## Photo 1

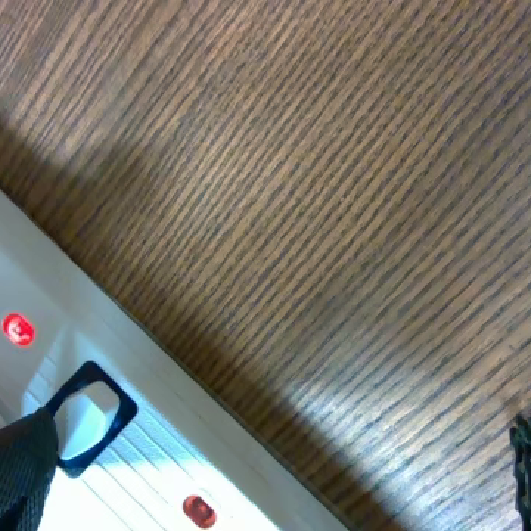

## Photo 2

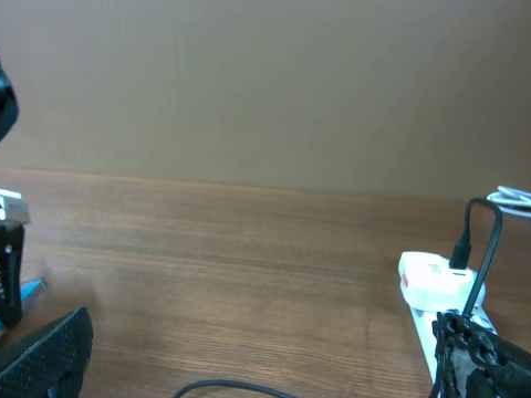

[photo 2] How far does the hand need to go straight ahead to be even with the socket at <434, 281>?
~195 millimetres.
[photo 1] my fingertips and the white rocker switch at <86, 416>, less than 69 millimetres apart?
Yes.
